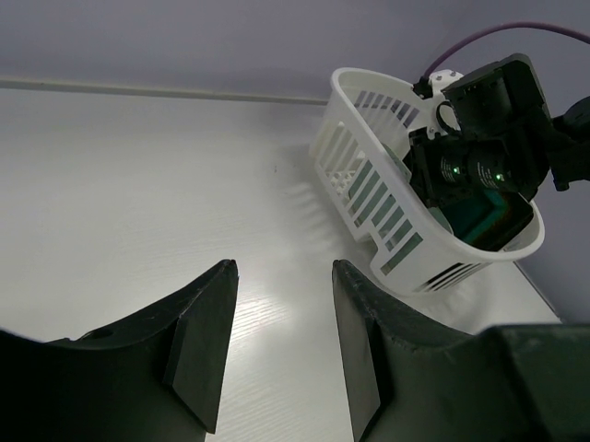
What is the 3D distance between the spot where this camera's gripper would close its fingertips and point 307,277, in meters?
0.373

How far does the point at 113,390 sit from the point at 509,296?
29.92 inches

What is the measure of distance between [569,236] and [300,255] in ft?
1.894

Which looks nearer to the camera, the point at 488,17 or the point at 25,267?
the point at 25,267

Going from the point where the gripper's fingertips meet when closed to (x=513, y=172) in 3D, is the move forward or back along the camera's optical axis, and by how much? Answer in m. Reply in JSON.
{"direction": "forward", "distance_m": 0.202}

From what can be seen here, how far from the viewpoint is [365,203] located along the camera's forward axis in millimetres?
534

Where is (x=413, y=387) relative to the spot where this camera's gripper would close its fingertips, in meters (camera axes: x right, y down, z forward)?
(0.023, 0.008, -0.096)

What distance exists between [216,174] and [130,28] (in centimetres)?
27.4

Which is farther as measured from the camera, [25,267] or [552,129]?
[25,267]

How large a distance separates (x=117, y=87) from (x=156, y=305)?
2.176 feet

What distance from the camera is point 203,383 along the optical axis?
9.8cm

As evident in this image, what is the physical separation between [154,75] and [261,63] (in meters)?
0.211

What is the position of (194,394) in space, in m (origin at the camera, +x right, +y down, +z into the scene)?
(-0.026, 0.042, 0.089)

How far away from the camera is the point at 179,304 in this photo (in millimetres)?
94

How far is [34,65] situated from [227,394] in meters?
0.572

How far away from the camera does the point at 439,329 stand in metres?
0.076

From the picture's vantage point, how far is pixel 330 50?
0.774 metres

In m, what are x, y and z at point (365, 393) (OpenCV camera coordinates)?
(0.016, 0.039, 0.083)

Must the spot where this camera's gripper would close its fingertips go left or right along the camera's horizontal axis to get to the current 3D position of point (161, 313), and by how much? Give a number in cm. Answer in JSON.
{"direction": "left", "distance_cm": 2.8}

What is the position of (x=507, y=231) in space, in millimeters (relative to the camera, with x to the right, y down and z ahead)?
(277, 7, 472)

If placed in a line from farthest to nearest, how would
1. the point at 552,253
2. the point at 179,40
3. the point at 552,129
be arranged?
1. the point at 552,253
2. the point at 179,40
3. the point at 552,129

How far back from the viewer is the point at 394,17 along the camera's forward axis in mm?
770

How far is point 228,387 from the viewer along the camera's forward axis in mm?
386

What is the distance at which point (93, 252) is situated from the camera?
417 mm

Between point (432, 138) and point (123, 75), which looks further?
point (123, 75)

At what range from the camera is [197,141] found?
59.9 centimetres

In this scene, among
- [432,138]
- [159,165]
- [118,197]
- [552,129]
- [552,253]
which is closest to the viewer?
[552,129]
